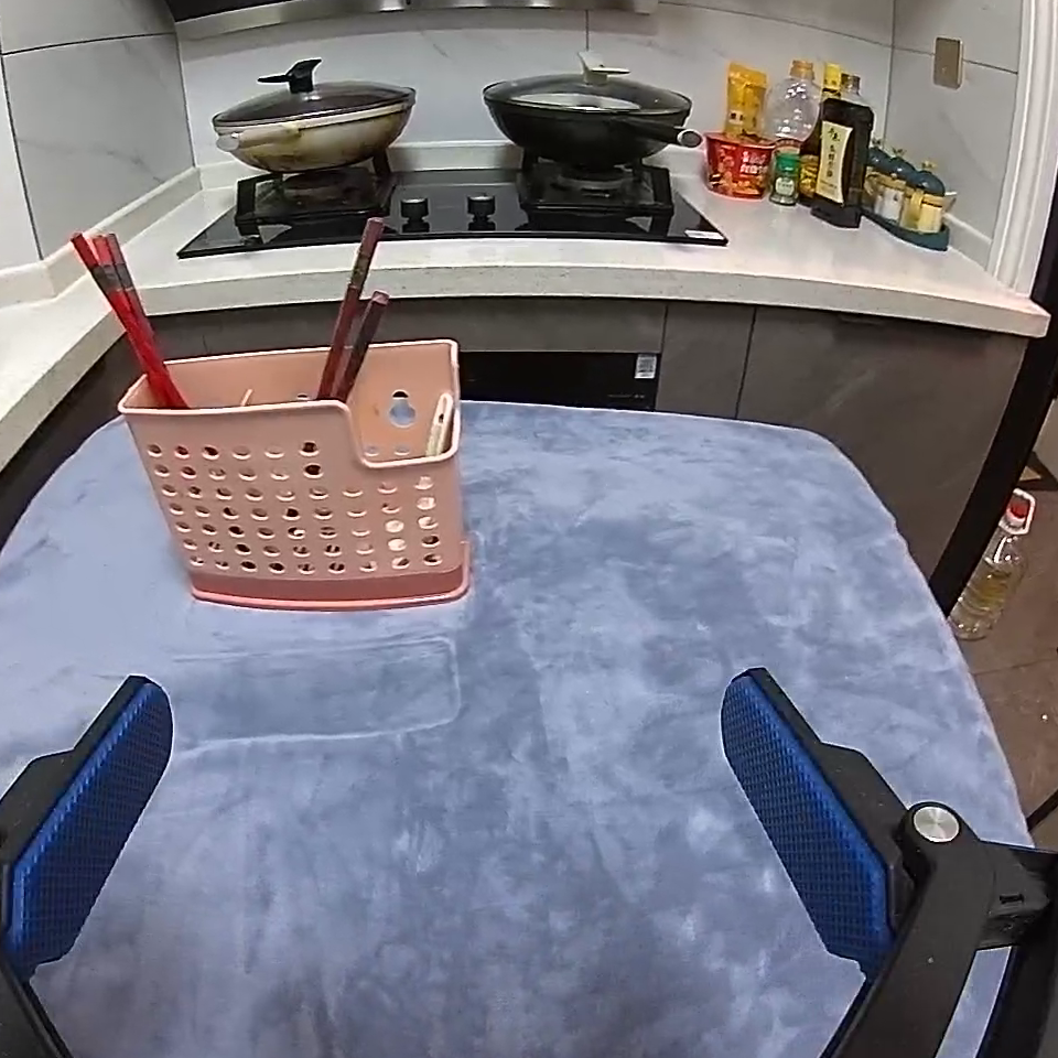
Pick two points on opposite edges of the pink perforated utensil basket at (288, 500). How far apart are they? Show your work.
Physical size: about 15.8 cm
Edge pixels: (286, 350), (302, 608)
Size in pixels = sqrt((302 - 286)^2 + (608 - 350)^2) = 258 px
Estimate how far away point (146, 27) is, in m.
0.930
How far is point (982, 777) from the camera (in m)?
0.264
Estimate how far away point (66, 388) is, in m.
0.655
